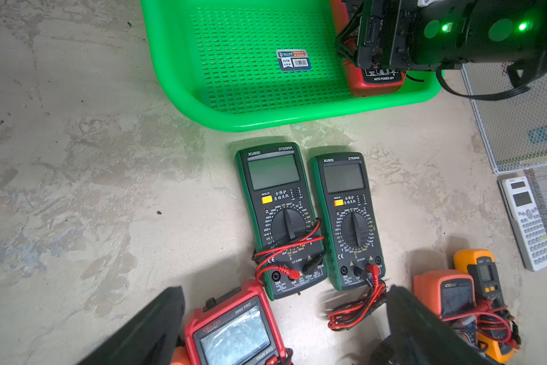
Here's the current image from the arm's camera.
Prompt: If I put my fingers on the right side of the orange multimeter at (474, 261), from the camera's view, are they between the orange multimeter at (474, 261) and the green multimeter at (351, 241)?
1. yes
2. no
Response: 2

Prompt: Could a small leftward step, from the camera's view, help line the gripper up with the orange multimeter at (474, 261)?
1. no
2. yes
Response: 1

